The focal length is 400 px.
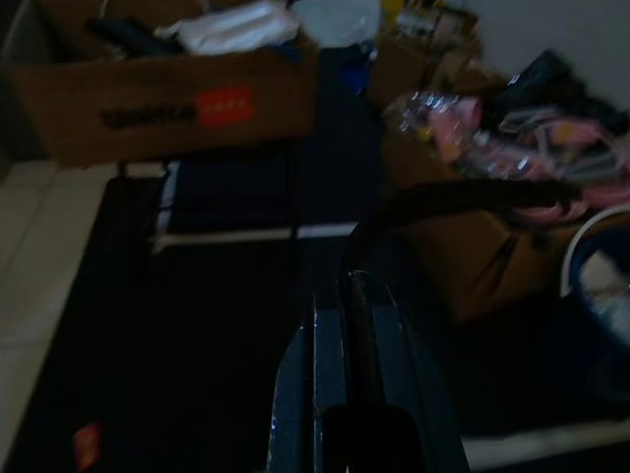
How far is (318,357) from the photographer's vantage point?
0.236 feet

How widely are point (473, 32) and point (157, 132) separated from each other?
3.922 feet

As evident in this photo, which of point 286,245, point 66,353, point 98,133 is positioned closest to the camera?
point 98,133

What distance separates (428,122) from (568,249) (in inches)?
15.07

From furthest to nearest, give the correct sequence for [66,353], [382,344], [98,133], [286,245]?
[286,245]
[66,353]
[98,133]
[382,344]

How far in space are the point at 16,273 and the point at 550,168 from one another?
4.269 feet

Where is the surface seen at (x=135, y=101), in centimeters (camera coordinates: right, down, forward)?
(-29.4, -21.2, 65.5)

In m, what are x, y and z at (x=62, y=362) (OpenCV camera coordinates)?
(-0.560, 0.291, 0.886)

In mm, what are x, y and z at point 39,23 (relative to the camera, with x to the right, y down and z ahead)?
(-506, -381, 740)

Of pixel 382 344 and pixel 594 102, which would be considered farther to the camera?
pixel 594 102

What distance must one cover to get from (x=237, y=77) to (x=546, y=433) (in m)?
0.903

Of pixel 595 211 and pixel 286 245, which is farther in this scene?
pixel 286 245

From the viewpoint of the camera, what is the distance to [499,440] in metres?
0.795

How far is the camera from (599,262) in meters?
0.774

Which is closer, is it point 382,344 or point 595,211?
point 382,344

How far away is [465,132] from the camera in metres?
0.906

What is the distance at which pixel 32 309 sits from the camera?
0.976 m

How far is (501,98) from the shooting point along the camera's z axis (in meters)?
1.009

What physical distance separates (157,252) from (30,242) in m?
0.370

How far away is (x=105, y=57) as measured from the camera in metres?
0.849

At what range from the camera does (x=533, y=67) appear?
1.008 m

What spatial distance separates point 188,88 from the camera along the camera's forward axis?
2.182ft

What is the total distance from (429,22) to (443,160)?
0.716 meters
